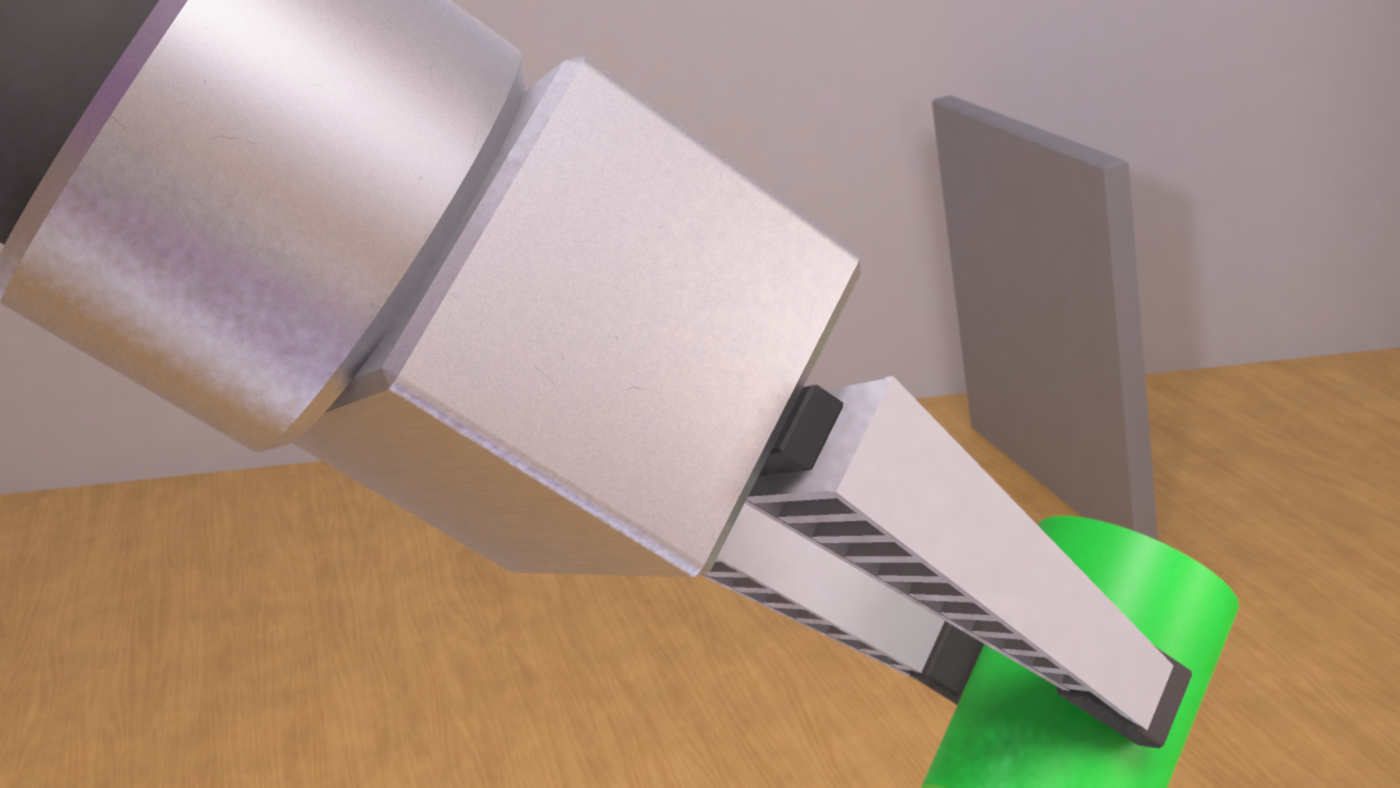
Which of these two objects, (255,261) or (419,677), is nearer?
(255,261)

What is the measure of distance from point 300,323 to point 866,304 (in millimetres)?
2324

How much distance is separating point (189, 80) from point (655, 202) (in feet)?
0.208

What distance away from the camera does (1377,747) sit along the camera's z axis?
1.590 meters

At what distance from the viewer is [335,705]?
2.004m

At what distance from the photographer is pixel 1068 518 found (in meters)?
0.302

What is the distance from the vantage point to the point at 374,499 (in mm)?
2568

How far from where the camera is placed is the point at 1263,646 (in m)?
1.781

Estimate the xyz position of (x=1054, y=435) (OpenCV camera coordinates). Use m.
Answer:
(0.457, 0.054, 2.133)

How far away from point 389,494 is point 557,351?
0.078 meters

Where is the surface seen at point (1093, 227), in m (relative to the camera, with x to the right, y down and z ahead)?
(0.445, -0.188, 1.871)

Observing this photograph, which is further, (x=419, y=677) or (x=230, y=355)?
(x=419, y=677)

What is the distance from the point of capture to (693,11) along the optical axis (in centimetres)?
238.2

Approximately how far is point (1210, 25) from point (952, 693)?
2.162 meters

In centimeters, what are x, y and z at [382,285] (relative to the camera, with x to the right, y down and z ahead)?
(-4.2, -1.4, 22.1)

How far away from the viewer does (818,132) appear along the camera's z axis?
2427 millimetres

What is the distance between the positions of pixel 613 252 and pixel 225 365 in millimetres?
55

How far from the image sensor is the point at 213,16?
21.2cm

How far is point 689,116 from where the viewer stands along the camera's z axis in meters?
2.444

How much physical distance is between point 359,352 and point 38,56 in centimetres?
5.5
